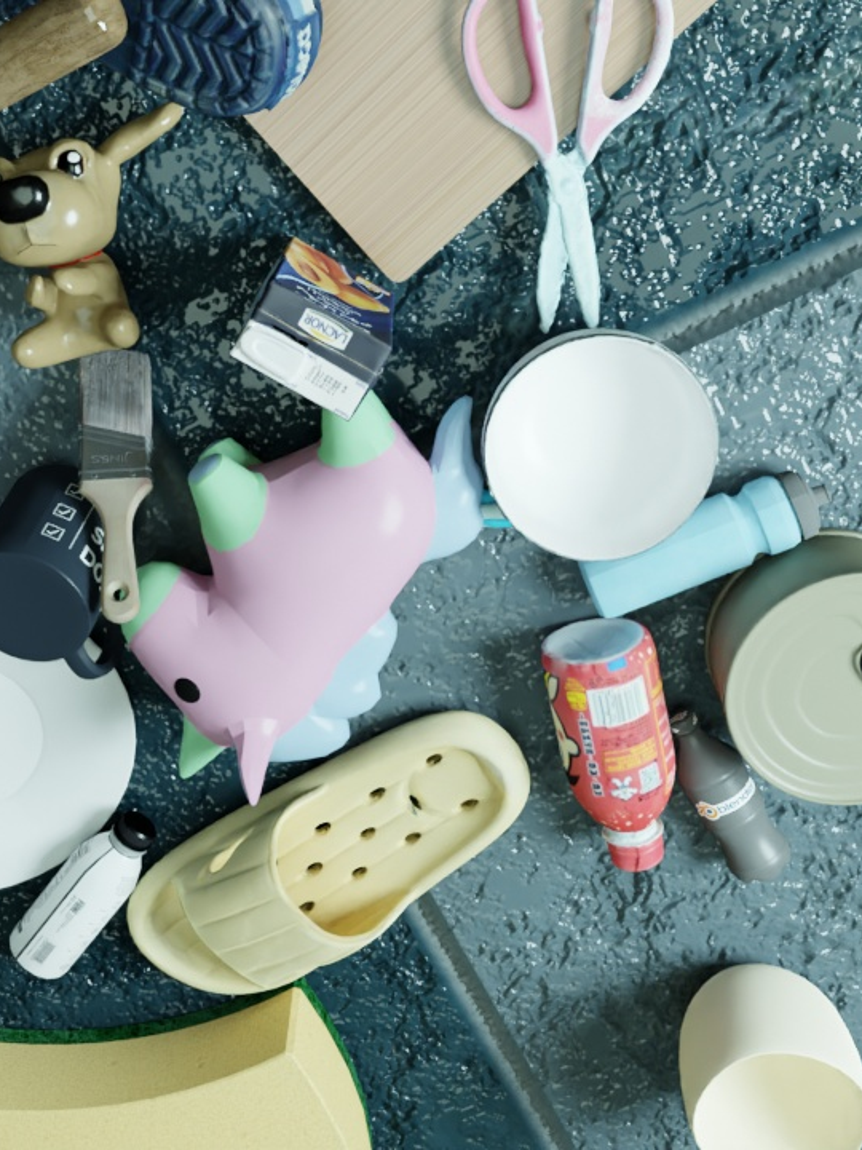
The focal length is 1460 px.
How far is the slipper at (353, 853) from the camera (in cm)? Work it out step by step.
Opposite edges: (145, 957), (522, 752)
Actual size across the view ≈ 24.3 cm
Size in pixels = √((522 - 145)² + (957 - 752)²) = 429 px
Distance = focal length × actual size / size in pixels = 1460 × 24.3 / 429 = 82.7 cm
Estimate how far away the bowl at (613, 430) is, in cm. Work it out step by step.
Opposite edges: (480, 443), (718, 443)
Actual size across the view ≈ 11.9 cm
Size in pixels = 718 - 480 = 238 px
Distance = focal length × actual size / size in pixels = 1460 × 11.9 / 238 = 73.0 cm
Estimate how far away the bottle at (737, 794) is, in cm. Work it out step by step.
Opposite edges: (673, 712), (773, 878)
Actual size across the view ≈ 10.7 cm
Size in pixels = √((773 - 673)² + (878 - 712)²) = 194 px
Distance = focal length × actual size / size in pixels = 1460 × 10.7 / 194 = 80.5 cm
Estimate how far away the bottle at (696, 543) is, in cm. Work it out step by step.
Opposite edges: (587, 590), (824, 492)
Actual size across the view ≈ 13.3 cm
Size in pixels = √((824 - 587)² + (590 - 492)²) = 256 px
Distance = focal length × actual size / size in pixels = 1460 × 13.3 / 256 = 75.9 cm
